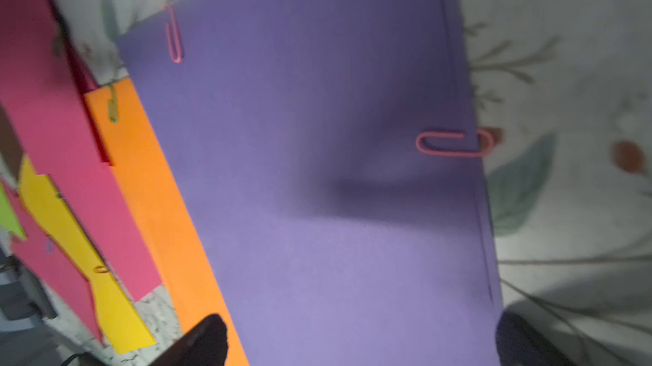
[request] Along the tool's pointing axis, how far past the tip is the pink paperclip at (173,35), in cm? Answer in a sentence.
[reply] The forward distance from the fingertips along the gripper's axis to the pink paperclip at (173,35) is 7.2cm.
[request] How much reach is still needed along the approach axis to get level with the pink sheet at (35,90), in cm? Answer in a sentence.
[reply] Only counting the approach direction, the pink sheet at (35,90) is forward of the fingertip plane by 14.1cm.
[request] You're trying to reach the pink sheet at (35,90). Move left or right? Answer in a sentence.
[reply] Compared with the jaws, the pink sheet at (35,90) is off to the left.
[request] Which direction and how far sideways to align the fingertips with the pink paperclip at (173,35), in cm? Answer in a sentence.
[reply] To be in line with the pink paperclip at (173,35), the fingertips should slide 8.6cm to the left.
